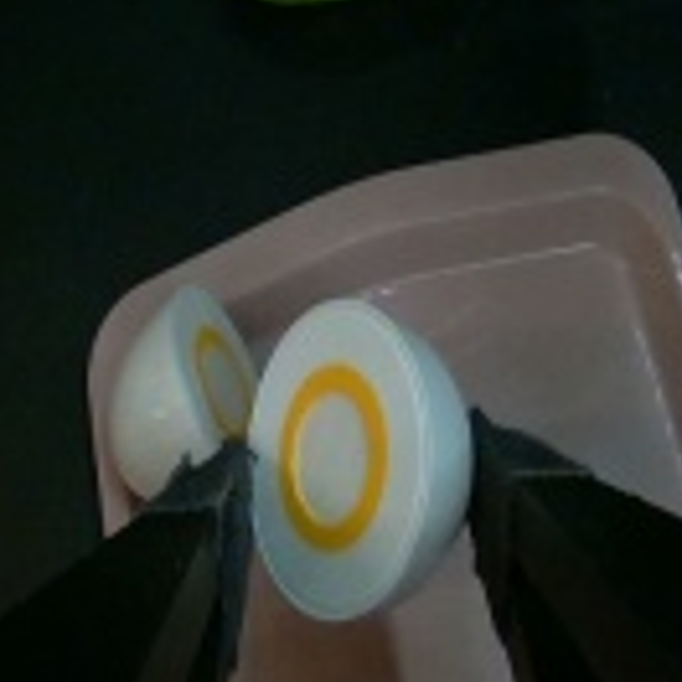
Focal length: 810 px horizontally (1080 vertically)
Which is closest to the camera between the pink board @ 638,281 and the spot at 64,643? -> That's the spot at 64,643.
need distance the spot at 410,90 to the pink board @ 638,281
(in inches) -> 2.8 in or so.
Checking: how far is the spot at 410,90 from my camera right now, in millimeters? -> About 222 mm.
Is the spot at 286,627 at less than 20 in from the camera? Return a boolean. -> true
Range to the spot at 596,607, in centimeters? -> That's 9.1 cm.
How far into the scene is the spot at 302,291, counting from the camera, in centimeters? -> 20.5 cm.
